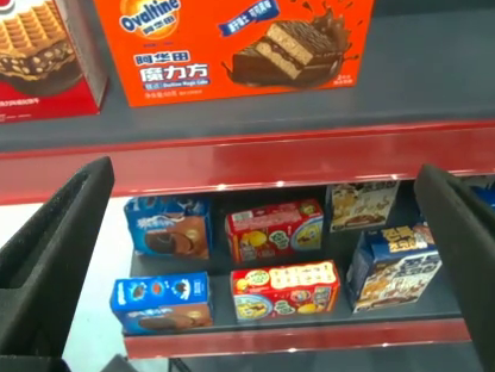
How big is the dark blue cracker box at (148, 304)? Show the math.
Physical span: about 12.8 cm
Edge pixels: (112, 308), (209, 300)
Apparent span = sqrt((209 - 112)^2 + (308 - 300)^2) = 97 px
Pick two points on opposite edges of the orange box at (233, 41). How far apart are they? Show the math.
Physical span: about 16.4 cm
Edge pixels: (108, 41), (364, 41)
Apparent span = 364 - 108 = 256 px
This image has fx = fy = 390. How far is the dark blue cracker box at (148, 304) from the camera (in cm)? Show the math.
Distance from the camera = focal length * physical span / apparent span = 390 * 12.8 / 97 = 51.5 cm
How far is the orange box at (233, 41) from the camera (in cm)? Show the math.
Distance from the camera = focal length * physical span / apparent span = 390 * 16.4 / 256 = 25.0 cm
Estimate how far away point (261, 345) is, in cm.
56.8
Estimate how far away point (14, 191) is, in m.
0.274
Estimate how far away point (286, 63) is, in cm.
26.3
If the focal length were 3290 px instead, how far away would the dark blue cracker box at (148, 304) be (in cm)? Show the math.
Distance from the camera = focal length * physical span / apparent span = 3290 * 12.8 / 97 = 434.1 cm
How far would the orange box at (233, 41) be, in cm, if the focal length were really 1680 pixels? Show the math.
Distance from the camera = focal length * physical span / apparent span = 1680 * 16.4 / 256 = 107.6 cm
